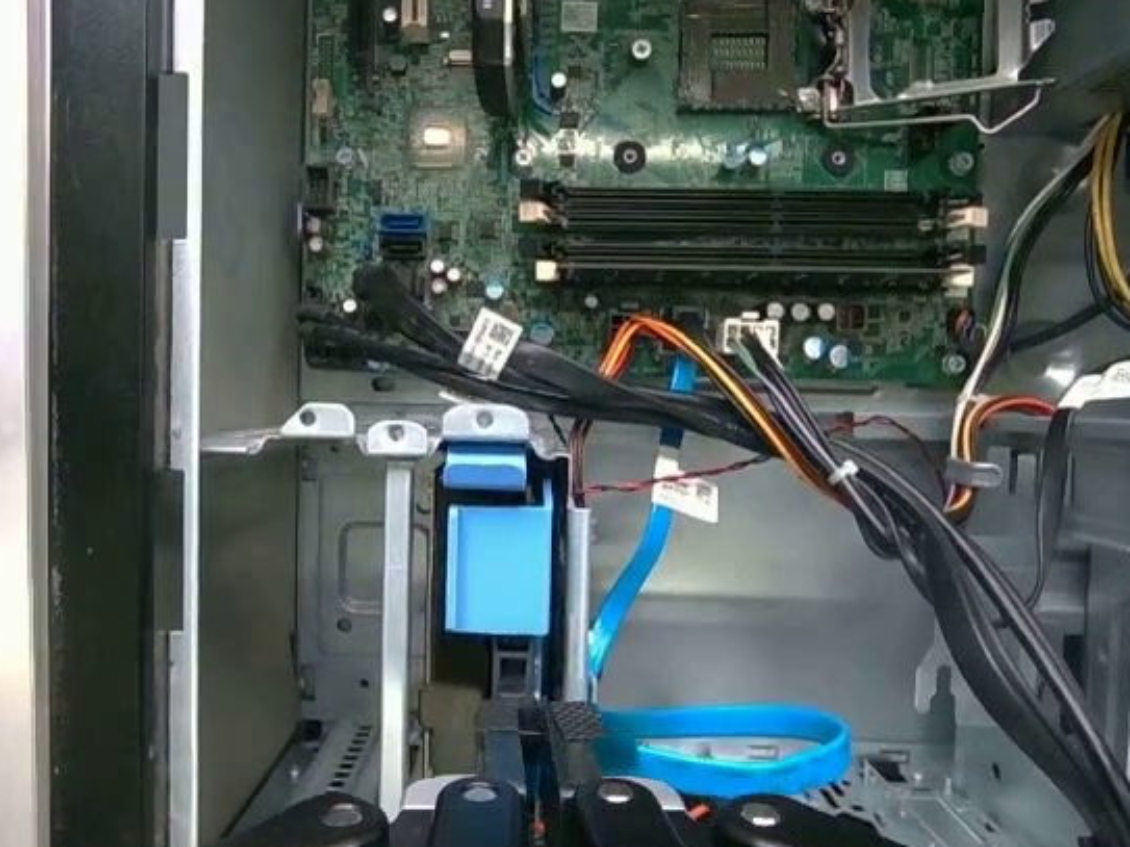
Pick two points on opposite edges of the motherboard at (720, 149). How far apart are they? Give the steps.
True span: about 24.2 cm
Endpoints: (306, 149), (977, 149)
Span in pixels = 977 - 306 = 671 px
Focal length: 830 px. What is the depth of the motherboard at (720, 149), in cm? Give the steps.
Distance = focal length * true span / span in pixels = 830 * 24.2 / 671 = 29.9 cm
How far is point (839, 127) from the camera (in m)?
0.292
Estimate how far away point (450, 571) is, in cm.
16.7
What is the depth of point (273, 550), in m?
0.290
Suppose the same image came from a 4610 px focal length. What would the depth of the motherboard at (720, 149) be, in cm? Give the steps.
Distance = focal length * true span / span in pixels = 4610 * 24.2 / 671 = 166.3 cm
